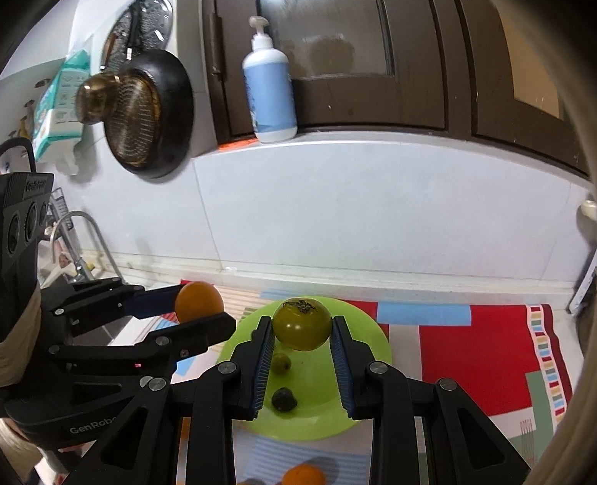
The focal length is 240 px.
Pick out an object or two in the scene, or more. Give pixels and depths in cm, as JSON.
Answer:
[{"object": "dark pan", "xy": [152, 114], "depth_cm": 23.8}, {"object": "green tomato", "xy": [302, 324], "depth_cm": 9.9}, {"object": "patterned mat", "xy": [472, 341], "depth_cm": 24.2}]

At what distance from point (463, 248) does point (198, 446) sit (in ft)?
1.125

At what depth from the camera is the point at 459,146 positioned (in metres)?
0.227

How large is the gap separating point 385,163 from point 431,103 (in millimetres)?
128

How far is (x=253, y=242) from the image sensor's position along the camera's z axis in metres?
0.358

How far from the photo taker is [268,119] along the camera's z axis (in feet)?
0.871

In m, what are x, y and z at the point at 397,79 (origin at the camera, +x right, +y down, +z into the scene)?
(0.130, -0.222, 0.243)

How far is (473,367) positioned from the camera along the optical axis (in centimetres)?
21.0

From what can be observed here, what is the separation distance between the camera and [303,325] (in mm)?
99

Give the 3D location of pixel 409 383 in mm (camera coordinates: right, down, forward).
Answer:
(37, 47, 63)

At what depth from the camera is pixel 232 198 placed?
0.328 metres

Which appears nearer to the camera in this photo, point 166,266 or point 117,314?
point 117,314

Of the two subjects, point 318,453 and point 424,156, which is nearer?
point 318,453

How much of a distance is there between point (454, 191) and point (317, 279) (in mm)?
229

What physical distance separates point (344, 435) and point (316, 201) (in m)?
0.276

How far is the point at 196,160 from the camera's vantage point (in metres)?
0.309

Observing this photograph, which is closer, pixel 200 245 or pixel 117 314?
pixel 117 314

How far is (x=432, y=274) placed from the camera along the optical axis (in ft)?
0.991
